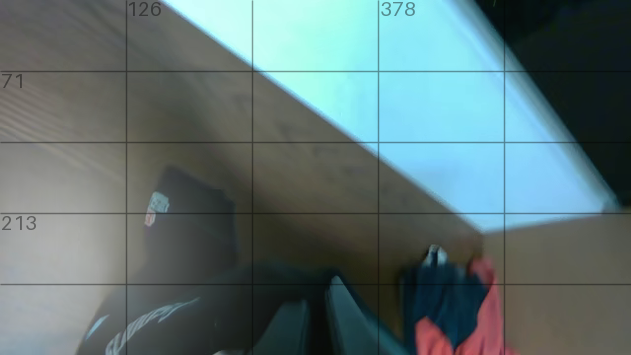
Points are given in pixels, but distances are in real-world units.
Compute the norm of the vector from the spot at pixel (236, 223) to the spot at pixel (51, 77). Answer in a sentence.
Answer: I'd say 33.9 centimeters.
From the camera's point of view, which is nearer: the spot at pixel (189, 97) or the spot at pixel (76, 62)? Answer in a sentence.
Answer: The spot at pixel (76, 62) is closest.
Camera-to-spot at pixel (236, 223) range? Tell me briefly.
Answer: Roughly 56.2 centimeters.
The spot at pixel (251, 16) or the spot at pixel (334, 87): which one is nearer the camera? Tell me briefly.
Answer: Closer: the spot at pixel (251, 16)
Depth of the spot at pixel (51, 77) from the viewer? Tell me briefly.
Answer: Close to 44.4 centimeters.
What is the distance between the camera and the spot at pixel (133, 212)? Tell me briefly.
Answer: Looks like 46.4 centimeters.
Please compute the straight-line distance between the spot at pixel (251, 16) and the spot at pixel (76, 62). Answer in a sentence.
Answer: It comes to 29.2 centimeters.
